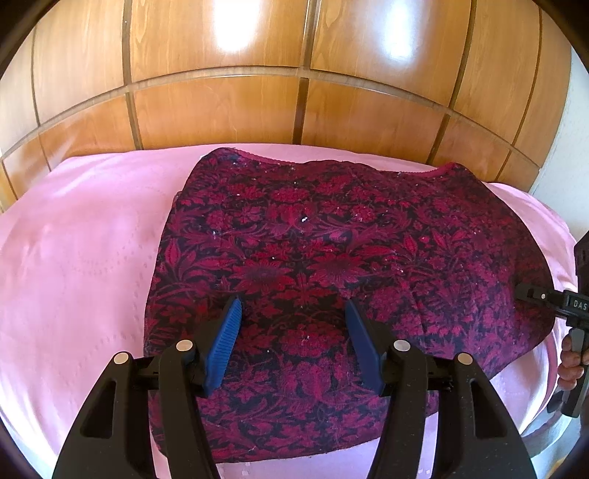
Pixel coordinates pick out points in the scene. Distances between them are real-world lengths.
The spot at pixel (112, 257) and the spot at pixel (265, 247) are 0.178 meters apart.
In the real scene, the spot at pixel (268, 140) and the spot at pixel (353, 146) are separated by 0.204 meters, point to point.
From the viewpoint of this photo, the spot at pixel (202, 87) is 0.363 meters away.
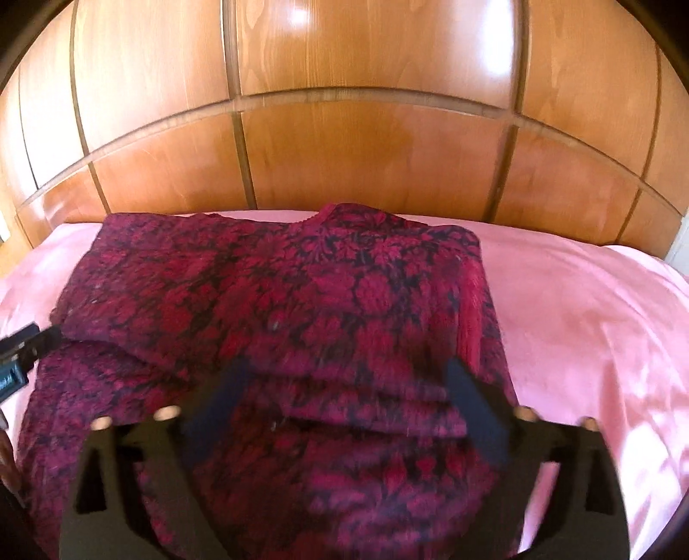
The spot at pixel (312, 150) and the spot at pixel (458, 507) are 0.372 meters apart.
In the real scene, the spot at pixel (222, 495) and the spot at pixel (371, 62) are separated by 0.393 meters, point to point.
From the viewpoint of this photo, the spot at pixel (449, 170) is 0.301 meters away.
